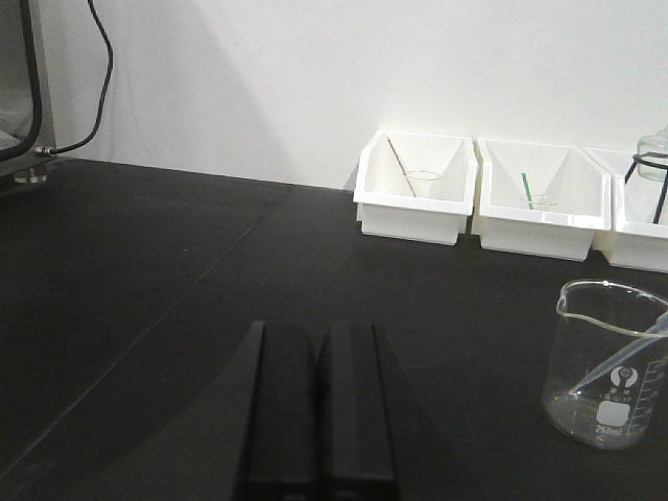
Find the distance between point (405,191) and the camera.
It's roughly 31.9 in from the lens.
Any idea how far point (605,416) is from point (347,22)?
About 27.1 in, straight-line.
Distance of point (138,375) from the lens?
16.0 in.
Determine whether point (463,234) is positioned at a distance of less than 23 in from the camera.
no
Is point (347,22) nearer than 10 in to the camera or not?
no
